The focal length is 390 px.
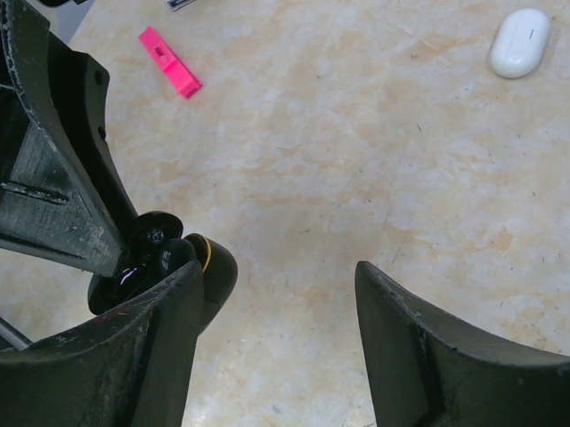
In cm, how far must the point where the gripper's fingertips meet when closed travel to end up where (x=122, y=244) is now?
6.4

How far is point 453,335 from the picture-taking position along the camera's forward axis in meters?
0.08

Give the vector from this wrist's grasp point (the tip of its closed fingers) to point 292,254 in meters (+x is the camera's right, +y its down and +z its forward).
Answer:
(0.009, 0.018, 0.215)

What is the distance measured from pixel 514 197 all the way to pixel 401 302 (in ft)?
0.87

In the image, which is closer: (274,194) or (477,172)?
(477,172)

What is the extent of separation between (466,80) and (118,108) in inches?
16.92

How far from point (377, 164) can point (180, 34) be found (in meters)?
0.35

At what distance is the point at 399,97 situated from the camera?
1.246 feet

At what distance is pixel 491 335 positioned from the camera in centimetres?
8.1

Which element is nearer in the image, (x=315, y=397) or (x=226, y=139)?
(x=315, y=397)

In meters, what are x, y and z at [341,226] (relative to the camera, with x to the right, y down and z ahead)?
(0.052, 0.012, 0.356)

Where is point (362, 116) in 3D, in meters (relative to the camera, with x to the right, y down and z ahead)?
(0.078, -0.097, 0.387)

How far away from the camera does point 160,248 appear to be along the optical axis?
159mm

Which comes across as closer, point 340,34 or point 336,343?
point 336,343

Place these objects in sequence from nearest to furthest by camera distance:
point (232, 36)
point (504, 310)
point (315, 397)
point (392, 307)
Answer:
point (392, 307) < point (504, 310) < point (315, 397) < point (232, 36)

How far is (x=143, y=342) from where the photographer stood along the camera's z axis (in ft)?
0.28

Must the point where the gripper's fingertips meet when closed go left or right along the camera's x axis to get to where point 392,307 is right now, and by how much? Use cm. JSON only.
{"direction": "right", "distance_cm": 3.0}

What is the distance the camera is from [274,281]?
361 millimetres

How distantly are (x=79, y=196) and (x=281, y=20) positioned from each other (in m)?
0.40

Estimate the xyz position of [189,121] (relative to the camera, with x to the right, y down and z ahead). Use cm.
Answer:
(-11.6, -11.2, 46.9)

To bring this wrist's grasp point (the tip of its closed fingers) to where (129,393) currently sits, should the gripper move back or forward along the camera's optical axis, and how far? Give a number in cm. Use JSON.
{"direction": "back", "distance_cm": 7.2}

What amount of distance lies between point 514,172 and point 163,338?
1.051ft

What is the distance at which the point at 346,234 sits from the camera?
352mm

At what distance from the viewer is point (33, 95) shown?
15.7 cm

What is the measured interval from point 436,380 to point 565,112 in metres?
0.34

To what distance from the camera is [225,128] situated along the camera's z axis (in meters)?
0.45

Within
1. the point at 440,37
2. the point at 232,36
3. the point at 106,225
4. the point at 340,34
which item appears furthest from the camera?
the point at 232,36
